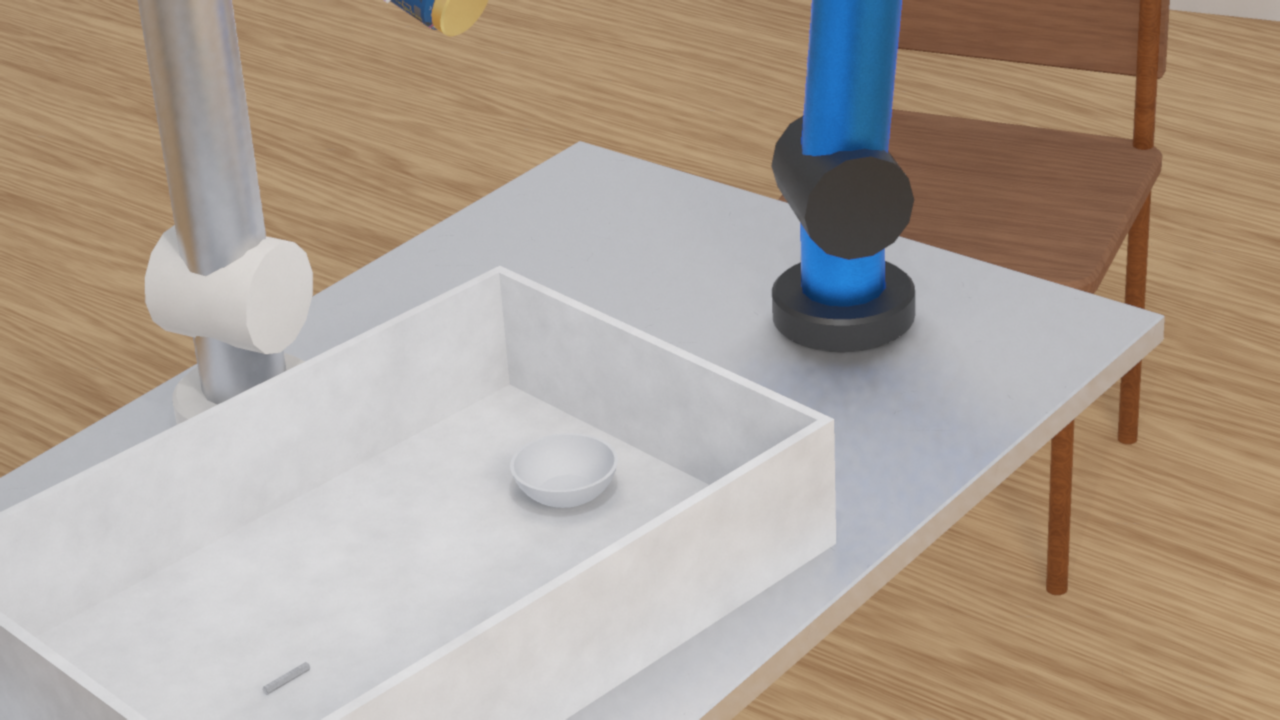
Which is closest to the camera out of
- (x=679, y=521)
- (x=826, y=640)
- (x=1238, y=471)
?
(x=679, y=521)

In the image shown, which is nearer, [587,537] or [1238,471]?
[587,537]

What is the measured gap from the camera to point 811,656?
3.119 m

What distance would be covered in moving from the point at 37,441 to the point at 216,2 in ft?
5.821

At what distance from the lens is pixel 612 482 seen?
6.975 ft

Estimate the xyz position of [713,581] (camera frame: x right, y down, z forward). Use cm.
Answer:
(5.7, 17.2, 193.2)

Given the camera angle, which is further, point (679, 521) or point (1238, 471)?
point (1238, 471)

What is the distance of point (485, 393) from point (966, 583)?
1159 millimetres

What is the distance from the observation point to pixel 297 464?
211.9cm

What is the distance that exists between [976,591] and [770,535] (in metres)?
1.306

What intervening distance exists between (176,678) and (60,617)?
0.433ft

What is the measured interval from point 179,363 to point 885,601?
124.6 centimetres

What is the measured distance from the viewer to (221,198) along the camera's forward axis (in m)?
2.103

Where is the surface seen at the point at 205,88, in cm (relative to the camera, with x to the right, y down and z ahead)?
(-35.9, -22.4, 205.2)

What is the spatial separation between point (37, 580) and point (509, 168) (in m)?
2.475

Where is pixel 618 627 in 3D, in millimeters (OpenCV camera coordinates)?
(-16, 201, 1866)

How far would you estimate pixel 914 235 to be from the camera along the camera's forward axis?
309.3 centimetres

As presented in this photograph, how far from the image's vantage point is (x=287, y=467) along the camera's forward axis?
211.2cm

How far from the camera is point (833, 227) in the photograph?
2.237 m

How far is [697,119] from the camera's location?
4.502m

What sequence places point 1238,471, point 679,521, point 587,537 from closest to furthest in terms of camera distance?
point 679,521 → point 587,537 → point 1238,471

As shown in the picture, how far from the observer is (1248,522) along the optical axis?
10.887ft
